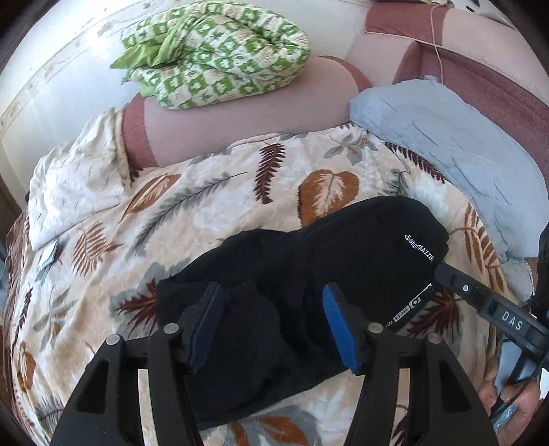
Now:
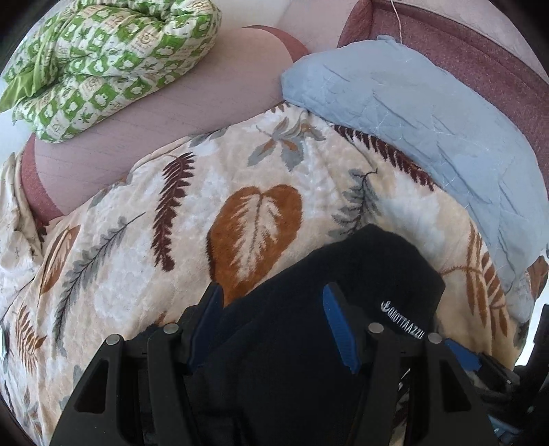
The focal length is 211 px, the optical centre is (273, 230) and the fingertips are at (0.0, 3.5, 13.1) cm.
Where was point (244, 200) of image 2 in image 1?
[322, 175]
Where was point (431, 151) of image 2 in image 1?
[446, 160]
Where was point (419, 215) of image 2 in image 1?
[433, 195]
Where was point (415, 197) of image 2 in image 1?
[432, 186]
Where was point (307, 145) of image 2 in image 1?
[365, 151]
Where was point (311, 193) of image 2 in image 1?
[365, 178]
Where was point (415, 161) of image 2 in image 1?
[435, 166]
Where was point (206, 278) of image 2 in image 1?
[295, 210]
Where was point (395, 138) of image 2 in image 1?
[424, 152]
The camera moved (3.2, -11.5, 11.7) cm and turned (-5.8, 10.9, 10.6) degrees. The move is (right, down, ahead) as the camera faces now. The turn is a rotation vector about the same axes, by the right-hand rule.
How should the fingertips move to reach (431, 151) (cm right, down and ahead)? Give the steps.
In image 1: (446, 160)
Lens distortion: too large to triangulate
Estimated depth ≈ 20.6 cm
Right of the camera ≈ 20.8 cm
Down from the camera ≈ -10.5 cm
From the fingertips = (right, down, depth) - fingertips = (20.8, -10.5, 20.6) - (0.0, 3.5, 13.1) = (20.8, -14.0, 7.5) cm
Would closing now pinch that exact spot? no
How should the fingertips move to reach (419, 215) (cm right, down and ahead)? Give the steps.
In image 1: (433, 195)
Lens distortion: too large to triangulate
Estimated depth ≈ 19.3 cm
Right of the camera ≈ 16.2 cm
Down from the camera ≈ -1.7 cm
From the fingertips = (right, down, depth) - fingertips = (16.2, -1.7, 19.3) - (0.0, 3.5, 13.1) = (16.2, -5.2, 6.2) cm
Would closing now pinch that exact spot? no
